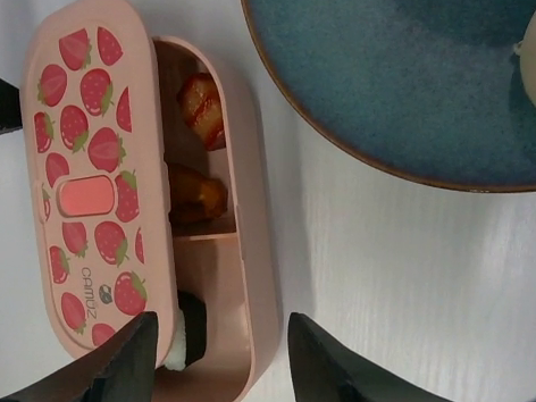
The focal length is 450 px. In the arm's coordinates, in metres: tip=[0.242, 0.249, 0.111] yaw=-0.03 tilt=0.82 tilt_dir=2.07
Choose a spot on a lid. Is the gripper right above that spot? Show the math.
Lid: pixel (90, 92)
Spot straight below the gripper: (312, 270)
Error right in the image ≈ -0.097 m
Error up in the image ≈ 0.089 m
Image right, in the arm's axes = (cos(yaw), sin(yaw)) = (cos(-0.03), sin(-0.03)) = (1.000, -0.030)
Image up, in the arm's axes = (-sin(yaw), cos(yaw)) = (0.030, 1.000)
Move = error right × image right + error up × image up = -0.097 × (1.000, -0.030) + 0.089 × (0.030, 1.000) = (-0.094, 0.092) m
Goal = tip + move = (0.242, 0.249) + (-0.094, 0.092) = (0.148, 0.341) m
Length of the move = √((-0.094)² + 0.092²) = 0.132 m
Lined up (within 0.02 m)? 0.132 ≥ 0.02, so no
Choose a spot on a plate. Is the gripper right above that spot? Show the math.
Plate: pixel (402, 73)
Spot straight below the gripper: (312, 270)
Error right in the image ≈ 0.041 m
Error up in the image ≈ 0.091 m
Image right, in the arm's axes = (cos(yaw), sin(yaw)) = (cos(-0.03), sin(-0.03)) = (1.000, -0.030)
Image up, in the arm's axes = (-sin(yaw), cos(yaw)) = (0.030, 1.000)
Move = error right × image right + error up × image up = 0.041 × (1.000, -0.030) + 0.091 × (0.030, 1.000) = (0.044, 0.090) m
Goal = tip + move = (0.242, 0.249) + (0.044, 0.090) = (0.286, 0.339) m
Length of the move = √(0.044² + 0.090²) = 0.100 m
Lined up (within 0.02 m)? 0.100 ≥ 0.02, so no
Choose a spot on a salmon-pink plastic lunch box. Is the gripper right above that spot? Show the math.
Salmon-pink plastic lunch box: pixel (105, 128)
Spot straight below the gripper: (312, 270)
Error right in the image ≈ -0.088 m
Error up in the image ≈ 0.071 m
Image right, in the arm's axes = (cos(yaw), sin(yaw)) = (cos(-0.03), sin(-0.03)) = (1.000, -0.030)
Image up, in the arm's axes = (-sin(yaw), cos(yaw)) = (0.030, 1.000)
Move = error right × image right + error up × image up = -0.088 × (1.000, -0.030) + 0.071 × (0.030, 1.000) = (-0.086, 0.074) m
Goal = tip + move = (0.242, 0.249) + (-0.086, 0.074) = (0.156, 0.323) m
Length of the move = √((-0.086)² + 0.074²) = 0.113 m
Lined up (within 0.02 m)? 0.113 ≥ 0.02, so no
